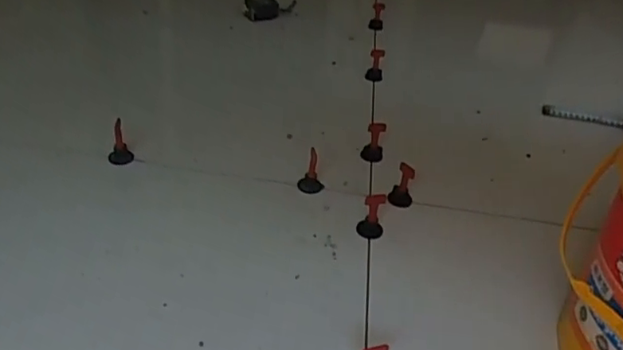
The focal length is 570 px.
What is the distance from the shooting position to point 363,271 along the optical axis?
614 millimetres

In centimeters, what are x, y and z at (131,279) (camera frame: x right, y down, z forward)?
(-18.1, 10.5, 57.1)

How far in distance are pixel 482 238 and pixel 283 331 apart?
322 millimetres

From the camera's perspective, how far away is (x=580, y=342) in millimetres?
515

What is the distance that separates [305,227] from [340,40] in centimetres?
51.5

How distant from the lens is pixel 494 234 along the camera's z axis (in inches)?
28.93

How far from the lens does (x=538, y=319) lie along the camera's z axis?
73.7 cm

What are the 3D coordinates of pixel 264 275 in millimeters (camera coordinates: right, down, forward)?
(-49, 105, 593)

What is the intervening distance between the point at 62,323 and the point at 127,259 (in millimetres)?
89

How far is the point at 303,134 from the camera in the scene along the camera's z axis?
0.846 meters

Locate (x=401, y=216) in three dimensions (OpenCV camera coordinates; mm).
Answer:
(116, 54, 730)

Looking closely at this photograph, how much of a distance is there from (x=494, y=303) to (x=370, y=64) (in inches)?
19.23

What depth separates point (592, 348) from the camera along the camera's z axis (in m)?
0.498

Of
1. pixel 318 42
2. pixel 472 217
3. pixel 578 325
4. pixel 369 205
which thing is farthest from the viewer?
pixel 318 42

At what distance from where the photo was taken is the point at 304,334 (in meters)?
0.545

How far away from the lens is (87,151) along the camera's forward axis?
0.735m

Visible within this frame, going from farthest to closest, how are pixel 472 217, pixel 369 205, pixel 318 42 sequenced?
pixel 318 42 > pixel 472 217 > pixel 369 205

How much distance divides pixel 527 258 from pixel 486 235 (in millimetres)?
60

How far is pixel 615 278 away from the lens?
459mm

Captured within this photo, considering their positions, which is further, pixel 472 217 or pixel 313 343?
pixel 472 217

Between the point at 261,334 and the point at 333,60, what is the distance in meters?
0.643

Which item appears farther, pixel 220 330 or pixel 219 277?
pixel 219 277

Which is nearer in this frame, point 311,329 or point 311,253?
point 311,329
